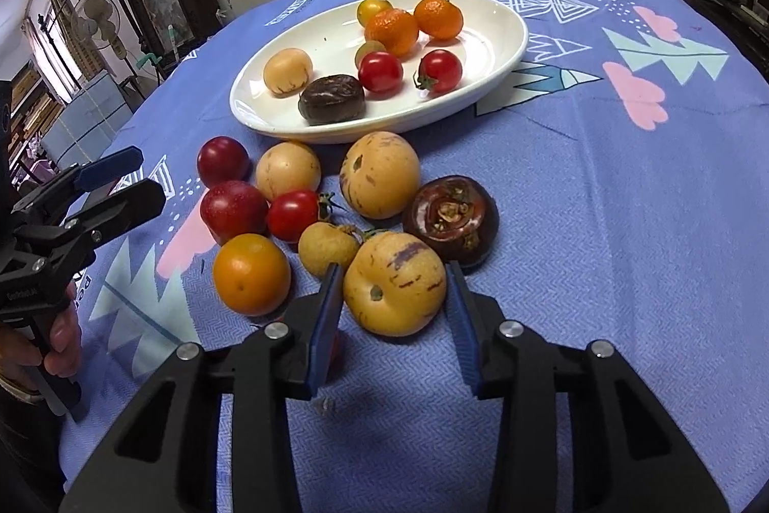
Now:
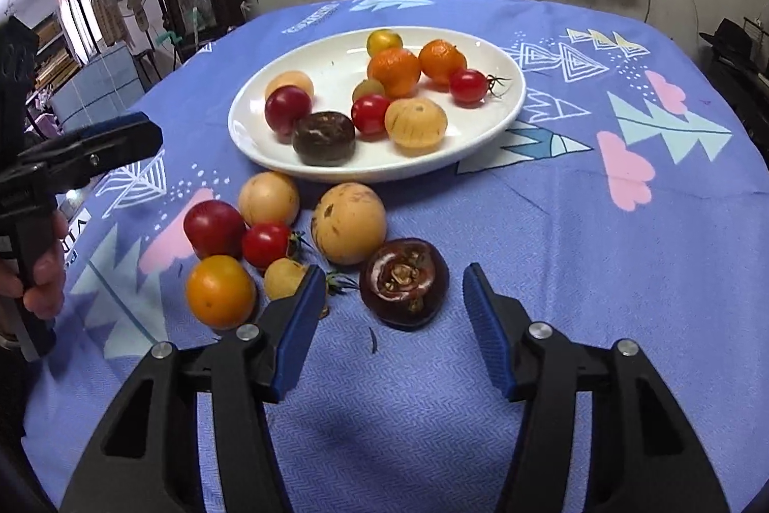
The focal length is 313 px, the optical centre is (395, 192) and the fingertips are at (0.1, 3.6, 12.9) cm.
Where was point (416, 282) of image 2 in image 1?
[467, 217]
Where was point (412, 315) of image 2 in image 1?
[470, 252]
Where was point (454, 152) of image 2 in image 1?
[473, 89]
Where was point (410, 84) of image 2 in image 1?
[410, 41]
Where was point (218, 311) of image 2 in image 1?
[252, 293]
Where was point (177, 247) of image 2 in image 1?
[195, 243]
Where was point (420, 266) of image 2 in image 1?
[467, 201]
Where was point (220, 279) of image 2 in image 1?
[249, 258]
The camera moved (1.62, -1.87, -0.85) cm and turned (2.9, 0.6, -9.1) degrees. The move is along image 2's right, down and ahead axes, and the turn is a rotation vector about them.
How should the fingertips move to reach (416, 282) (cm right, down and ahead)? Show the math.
Match in image 1: (467, 217)
Lens distortion: small
Corrected for the turn = (467, 217) rotated by (-2.9, -0.6, 9.1) degrees = (458, 244)
Parallax in x = 458 - 416 = 42 px
Pixels from centre = 458 - 395 = 63 px
Depth = (focal length × move right - pixels from centre × move ahead) / parallax = (313 × 1.62 - 63 × (-0.85)) / 42 = (507.06 - (-53.55)) / 42 = 560.61 / 42 = 13.3 cm
Right of the camera = (x - centre x) × depth / focal length = (416 - 395) × 13.3 / 313 = 0.9 cm
Down from the camera = (y - centre y) × depth / focal length = (282 - 192) × 13.3 / 313 = 3.8 cm
Offset = (right, down, depth) - fingertips = (0.9, 3.8, 13.3) - (0.1, 3.6, 12.9) = (0.8, 0.2, 0.4) cm
Between the fingers? yes
